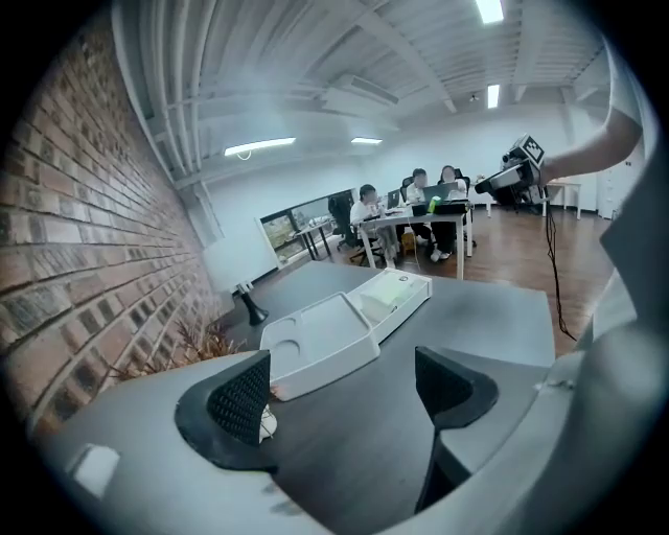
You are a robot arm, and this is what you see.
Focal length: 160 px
Is pixel (x=326, y=359) nearer to the point the photo was taken from than pixel (x=287, y=177)? Answer yes or no. yes
Please tell me the depth of pixel (x=315, y=125) as seen from the camera. Give it in feet. Just the number. 8.2
How much distance separates the camera from the box seen at (x=320, y=344)? Give it in feet. Just the number. 1.0
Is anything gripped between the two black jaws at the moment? No, nothing seems to be gripped
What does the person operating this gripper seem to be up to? Handling items on a table
Need the closer of pixel (x=436, y=176) and pixel (x=406, y=342) to the camera. pixel (x=406, y=342)
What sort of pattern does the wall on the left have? It has rows of reddish-brown and darker bricks.
